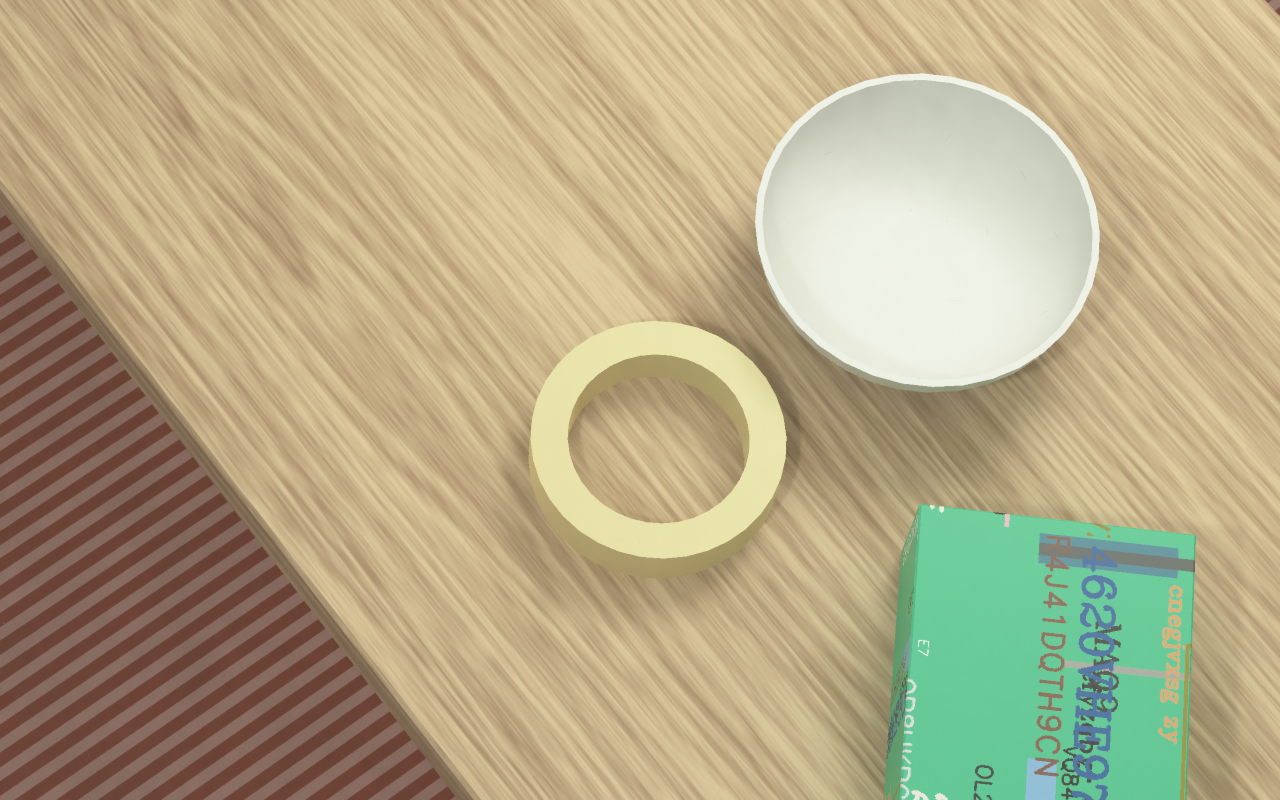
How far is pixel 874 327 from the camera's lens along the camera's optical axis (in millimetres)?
1564

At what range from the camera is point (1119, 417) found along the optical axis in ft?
5.119

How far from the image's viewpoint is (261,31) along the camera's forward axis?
160.5 cm

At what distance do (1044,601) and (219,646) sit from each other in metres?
0.782

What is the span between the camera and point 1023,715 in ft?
4.734

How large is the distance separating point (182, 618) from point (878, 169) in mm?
698

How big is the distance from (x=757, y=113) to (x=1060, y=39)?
0.143m

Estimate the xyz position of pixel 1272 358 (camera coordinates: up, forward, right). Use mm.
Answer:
(18, 1576, 274)

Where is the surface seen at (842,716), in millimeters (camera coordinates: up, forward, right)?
(-130, 1500, 83)

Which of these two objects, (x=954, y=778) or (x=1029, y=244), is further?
(x=1029, y=244)

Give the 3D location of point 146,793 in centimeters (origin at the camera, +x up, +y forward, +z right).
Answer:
(-22.6, 208.9, -28.3)

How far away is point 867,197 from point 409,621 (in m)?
0.278

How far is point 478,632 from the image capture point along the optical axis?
1.503 m

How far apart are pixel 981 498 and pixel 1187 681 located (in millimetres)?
135

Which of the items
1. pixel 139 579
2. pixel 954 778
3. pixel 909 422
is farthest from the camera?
pixel 139 579

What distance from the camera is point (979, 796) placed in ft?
4.687

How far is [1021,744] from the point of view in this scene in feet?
4.718

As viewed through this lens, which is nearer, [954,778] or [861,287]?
[954,778]

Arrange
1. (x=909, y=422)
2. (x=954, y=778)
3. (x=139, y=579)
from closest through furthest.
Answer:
(x=954, y=778) < (x=909, y=422) < (x=139, y=579)

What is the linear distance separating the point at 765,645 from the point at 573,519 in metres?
0.096

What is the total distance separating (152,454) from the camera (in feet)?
7.120

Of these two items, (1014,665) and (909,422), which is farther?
(909,422)

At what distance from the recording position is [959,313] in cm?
157.0
